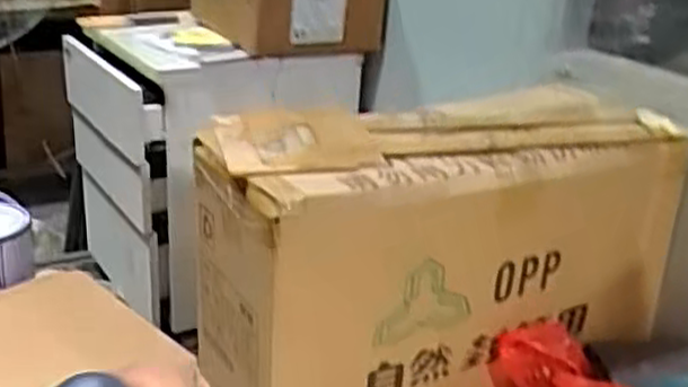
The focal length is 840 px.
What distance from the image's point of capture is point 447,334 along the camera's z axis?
85.3cm

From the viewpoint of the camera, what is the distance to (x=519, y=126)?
0.92 metres

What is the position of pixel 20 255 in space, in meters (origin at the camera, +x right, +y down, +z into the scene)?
(-0.593, 0.114, 1.498)

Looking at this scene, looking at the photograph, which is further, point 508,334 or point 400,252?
point 508,334

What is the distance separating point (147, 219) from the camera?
151.9 cm

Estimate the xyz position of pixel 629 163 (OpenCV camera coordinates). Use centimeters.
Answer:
(28.5, -3.0, 87.0)

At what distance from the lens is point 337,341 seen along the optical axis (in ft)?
2.64

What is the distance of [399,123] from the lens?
0.91 meters

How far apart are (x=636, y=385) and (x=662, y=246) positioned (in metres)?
0.15

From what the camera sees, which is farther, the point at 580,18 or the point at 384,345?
the point at 580,18

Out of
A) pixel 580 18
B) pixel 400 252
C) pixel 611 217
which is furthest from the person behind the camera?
pixel 580 18

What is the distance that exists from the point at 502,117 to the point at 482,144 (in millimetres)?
44

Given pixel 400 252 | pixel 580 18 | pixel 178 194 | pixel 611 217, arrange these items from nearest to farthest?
pixel 400 252 < pixel 611 217 < pixel 580 18 < pixel 178 194

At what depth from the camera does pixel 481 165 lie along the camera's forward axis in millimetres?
819

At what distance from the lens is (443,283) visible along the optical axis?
82.1cm

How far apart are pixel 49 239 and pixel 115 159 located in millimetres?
934

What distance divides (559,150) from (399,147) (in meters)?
0.16

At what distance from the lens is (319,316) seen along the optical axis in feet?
2.58

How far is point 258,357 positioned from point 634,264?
42.4 cm

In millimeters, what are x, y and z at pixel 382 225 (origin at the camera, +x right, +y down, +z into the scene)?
(35, 29, 764)

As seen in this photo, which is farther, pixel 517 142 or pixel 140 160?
pixel 140 160

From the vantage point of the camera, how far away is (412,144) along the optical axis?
0.86m

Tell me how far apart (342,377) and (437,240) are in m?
0.16
